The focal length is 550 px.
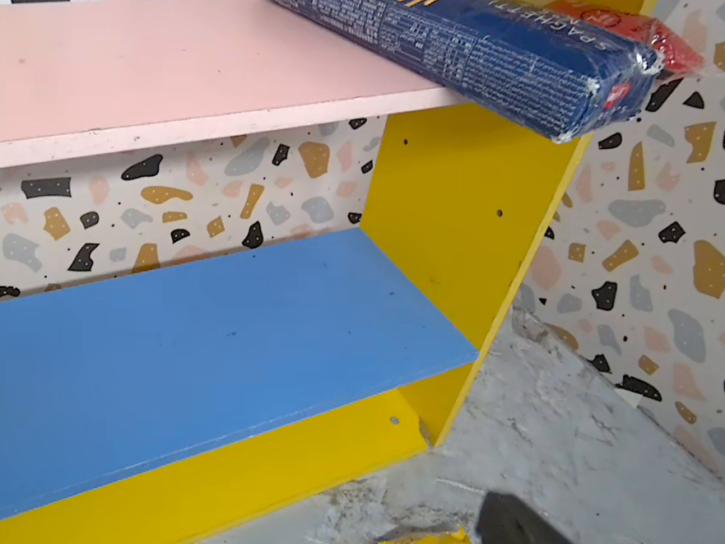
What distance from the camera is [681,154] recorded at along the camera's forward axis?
30.51 inches

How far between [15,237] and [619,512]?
69.3 centimetres

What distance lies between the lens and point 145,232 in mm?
640

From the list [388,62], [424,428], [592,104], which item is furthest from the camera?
[424,428]

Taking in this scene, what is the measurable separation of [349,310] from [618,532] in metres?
0.336

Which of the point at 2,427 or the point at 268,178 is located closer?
the point at 2,427

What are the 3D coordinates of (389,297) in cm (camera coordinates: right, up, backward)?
(2.0, -2.4, -61.7)

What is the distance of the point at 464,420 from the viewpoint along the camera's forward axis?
28.21 inches

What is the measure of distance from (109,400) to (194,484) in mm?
155

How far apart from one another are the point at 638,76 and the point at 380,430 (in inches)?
17.27

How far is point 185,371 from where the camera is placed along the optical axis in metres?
0.471

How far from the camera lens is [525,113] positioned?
31.6cm

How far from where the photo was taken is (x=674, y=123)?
0.772 metres

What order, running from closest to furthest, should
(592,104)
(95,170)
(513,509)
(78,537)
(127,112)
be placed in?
1. (513,509)
2. (127,112)
3. (592,104)
4. (78,537)
5. (95,170)

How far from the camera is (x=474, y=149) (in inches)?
21.20

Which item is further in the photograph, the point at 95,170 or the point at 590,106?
the point at 95,170

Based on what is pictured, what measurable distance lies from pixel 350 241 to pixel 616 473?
14.37 inches

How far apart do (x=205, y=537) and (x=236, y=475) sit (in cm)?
6.5

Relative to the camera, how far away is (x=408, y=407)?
691mm

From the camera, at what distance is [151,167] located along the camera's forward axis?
23.31 inches

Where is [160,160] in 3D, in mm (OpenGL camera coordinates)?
(-231, 119, -595)

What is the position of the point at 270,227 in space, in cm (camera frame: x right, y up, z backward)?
(-13.1, 5.6, -75.9)

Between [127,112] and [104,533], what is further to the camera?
[104,533]
